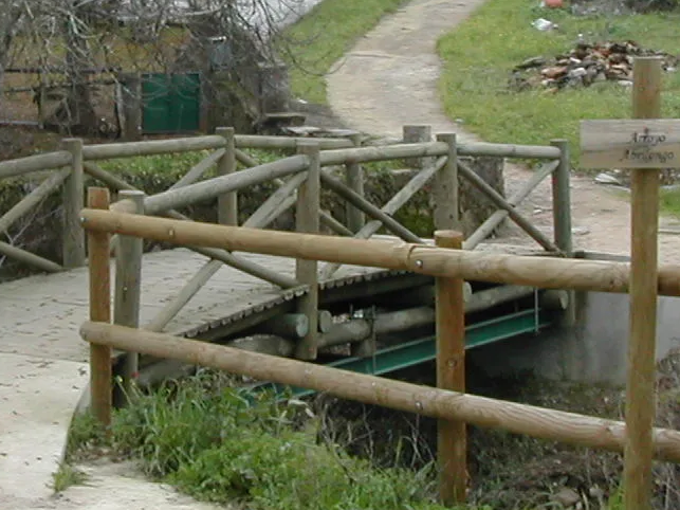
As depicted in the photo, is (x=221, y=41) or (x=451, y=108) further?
(x=451, y=108)

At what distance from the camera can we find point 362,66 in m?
26.7

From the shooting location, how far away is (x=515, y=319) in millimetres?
13204

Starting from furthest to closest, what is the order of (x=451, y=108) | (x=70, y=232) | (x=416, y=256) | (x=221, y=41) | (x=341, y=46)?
1. (x=341, y=46)
2. (x=451, y=108)
3. (x=221, y=41)
4. (x=70, y=232)
5. (x=416, y=256)

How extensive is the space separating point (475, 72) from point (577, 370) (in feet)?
41.5

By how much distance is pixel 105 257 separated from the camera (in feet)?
22.8

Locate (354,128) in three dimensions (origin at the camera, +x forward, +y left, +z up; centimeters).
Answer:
(2093, -19, 164)

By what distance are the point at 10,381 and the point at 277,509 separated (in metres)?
2.23

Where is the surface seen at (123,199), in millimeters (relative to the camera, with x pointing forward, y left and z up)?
(7186, 976, 247)

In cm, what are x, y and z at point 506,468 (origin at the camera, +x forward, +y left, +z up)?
(1067, -105, -136)

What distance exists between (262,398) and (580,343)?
23.4 feet

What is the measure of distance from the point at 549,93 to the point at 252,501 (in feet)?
62.2

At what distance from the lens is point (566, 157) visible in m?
14.4

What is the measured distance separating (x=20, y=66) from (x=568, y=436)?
9.79 meters

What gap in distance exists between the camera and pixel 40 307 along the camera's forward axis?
9.59 metres

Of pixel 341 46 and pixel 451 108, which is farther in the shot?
pixel 341 46

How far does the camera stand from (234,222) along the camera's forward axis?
1030cm

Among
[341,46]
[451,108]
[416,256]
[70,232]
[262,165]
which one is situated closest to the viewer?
[416,256]

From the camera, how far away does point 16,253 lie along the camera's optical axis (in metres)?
9.91

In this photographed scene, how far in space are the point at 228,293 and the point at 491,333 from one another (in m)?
3.43

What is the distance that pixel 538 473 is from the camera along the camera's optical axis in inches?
417

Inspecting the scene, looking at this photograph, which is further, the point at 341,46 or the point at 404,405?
the point at 341,46

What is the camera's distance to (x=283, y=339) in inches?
392
